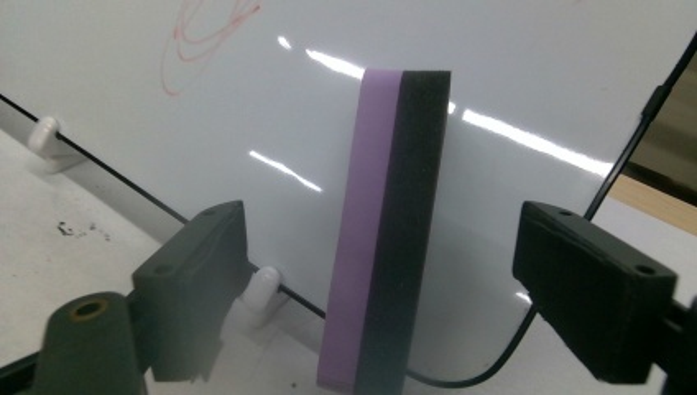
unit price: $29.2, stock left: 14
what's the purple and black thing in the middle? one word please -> eraser
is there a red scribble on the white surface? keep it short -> yes, near the top
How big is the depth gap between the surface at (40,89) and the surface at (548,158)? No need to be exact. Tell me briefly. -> Around 7 cm deeper.
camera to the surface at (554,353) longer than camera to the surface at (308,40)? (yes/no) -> yes
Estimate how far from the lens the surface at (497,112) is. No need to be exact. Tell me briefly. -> Around 15 cm.
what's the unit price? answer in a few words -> $29.2
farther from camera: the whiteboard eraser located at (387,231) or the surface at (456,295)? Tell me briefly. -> The surface at (456,295), it's more distant.
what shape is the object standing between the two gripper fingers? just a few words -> a long rectangular block
